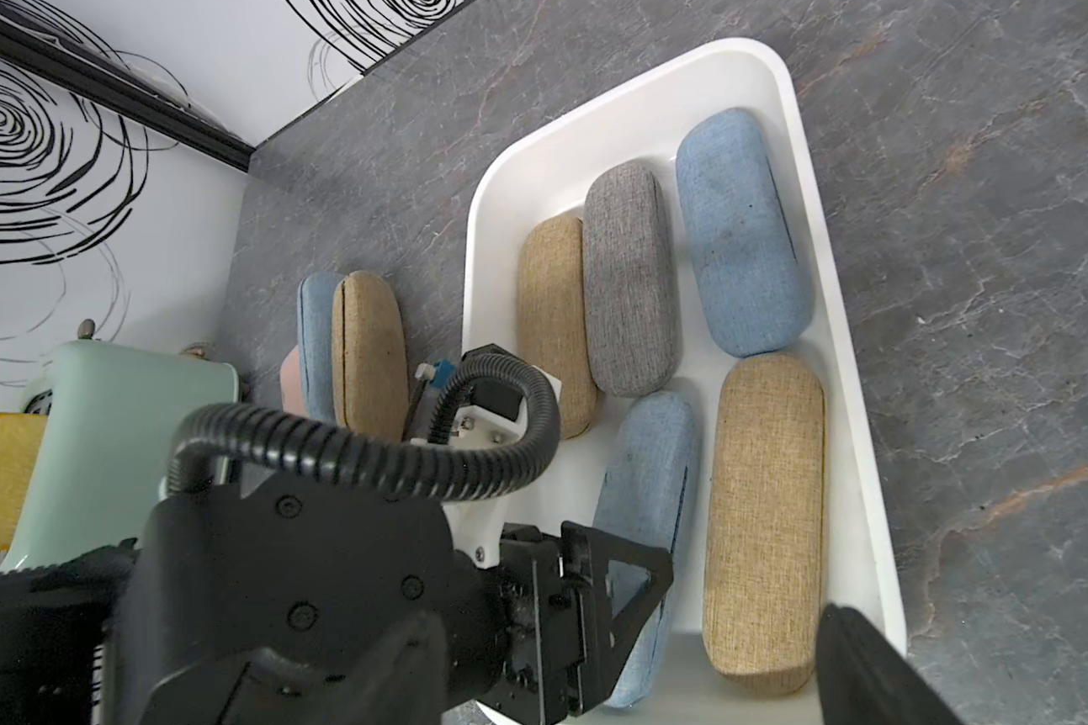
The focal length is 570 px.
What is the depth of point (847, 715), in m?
0.09
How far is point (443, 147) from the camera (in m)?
0.60
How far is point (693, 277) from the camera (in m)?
0.39
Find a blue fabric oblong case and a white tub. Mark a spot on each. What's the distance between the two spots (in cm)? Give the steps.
Blue fabric oblong case: at (755, 288), depth ≈ 33.2 cm
White tub: at (698, 719), depth ≈ 26.9 cm
Difference across the image ≈ 19.9 cm
Depth difference = 33.2 - 26.9 = 6.3 cm
Total distance = √(difference across the image² + depth difference²) = √(19.9² + 6.3²) = 20.9 cm
